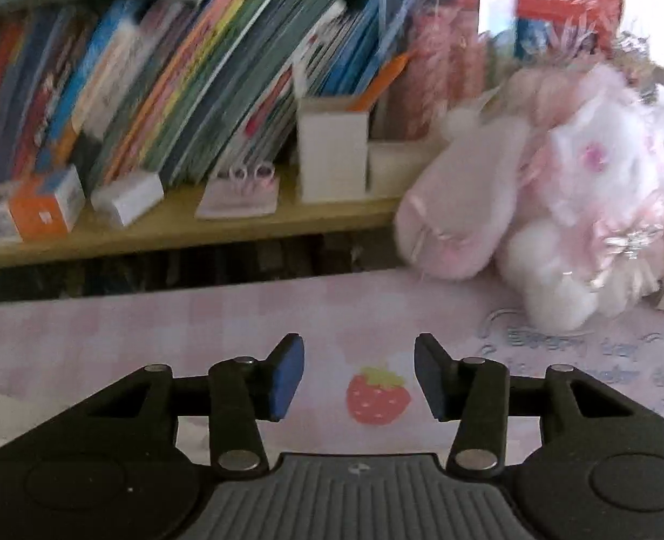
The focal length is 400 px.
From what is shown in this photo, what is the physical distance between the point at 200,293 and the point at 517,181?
23.9cm

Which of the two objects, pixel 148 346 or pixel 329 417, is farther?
pixel 148 346

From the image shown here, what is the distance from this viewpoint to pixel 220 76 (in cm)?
28.9

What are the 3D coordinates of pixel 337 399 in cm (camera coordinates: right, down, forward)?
(0.2, 7.6, 22.7)

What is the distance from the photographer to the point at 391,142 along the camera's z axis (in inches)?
12.16

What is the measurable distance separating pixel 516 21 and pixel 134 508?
37.3 centimetres

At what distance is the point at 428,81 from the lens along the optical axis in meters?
0.285

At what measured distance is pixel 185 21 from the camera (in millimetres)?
261

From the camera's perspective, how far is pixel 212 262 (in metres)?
0.326

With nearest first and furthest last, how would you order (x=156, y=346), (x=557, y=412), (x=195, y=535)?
(x=195, y=535) → (x=557, y=412) → (x=156, y=346)

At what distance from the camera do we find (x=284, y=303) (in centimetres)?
28.7

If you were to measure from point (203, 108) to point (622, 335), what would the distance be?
0.376 meters

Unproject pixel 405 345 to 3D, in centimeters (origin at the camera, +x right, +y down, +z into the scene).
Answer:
(4.7, 4.9, 25.5)

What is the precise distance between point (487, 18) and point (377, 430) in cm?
31.5

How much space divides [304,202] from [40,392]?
24.9 cm

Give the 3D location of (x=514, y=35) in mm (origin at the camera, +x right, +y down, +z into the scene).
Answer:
(150, -193, 268)

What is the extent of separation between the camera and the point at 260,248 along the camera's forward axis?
331 millimetres

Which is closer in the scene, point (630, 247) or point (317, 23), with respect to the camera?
point (630, 247)

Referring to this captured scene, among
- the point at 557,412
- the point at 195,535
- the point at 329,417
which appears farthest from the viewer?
the point at 329,417

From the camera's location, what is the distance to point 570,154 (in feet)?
0.678

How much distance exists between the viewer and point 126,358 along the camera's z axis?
24.6 cm

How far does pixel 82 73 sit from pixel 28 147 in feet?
0.311

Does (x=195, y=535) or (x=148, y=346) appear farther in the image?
(x=148, y=346)
